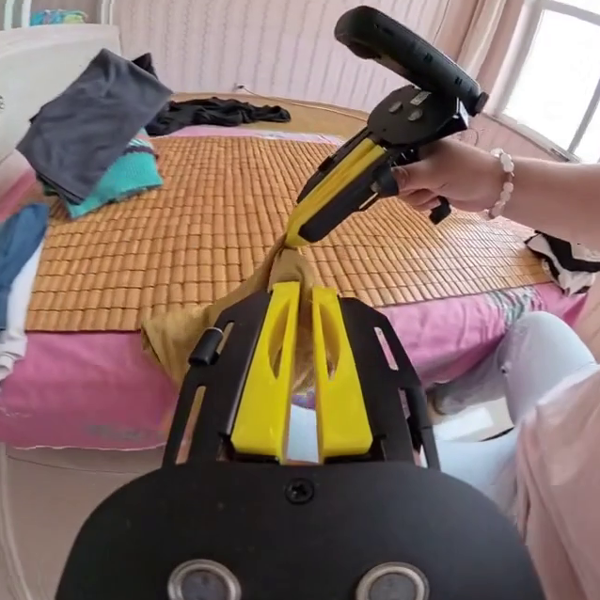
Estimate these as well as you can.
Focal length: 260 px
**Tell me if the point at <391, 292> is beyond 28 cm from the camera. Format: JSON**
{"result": true}

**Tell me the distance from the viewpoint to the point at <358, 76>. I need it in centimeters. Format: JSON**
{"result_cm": 162.4}

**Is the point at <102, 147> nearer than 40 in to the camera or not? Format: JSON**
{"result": true}

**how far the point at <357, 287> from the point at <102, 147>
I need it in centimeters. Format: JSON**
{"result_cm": 63.6}

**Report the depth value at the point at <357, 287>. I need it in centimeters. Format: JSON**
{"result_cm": 47.0}

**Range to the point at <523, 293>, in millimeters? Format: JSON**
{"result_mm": 584}

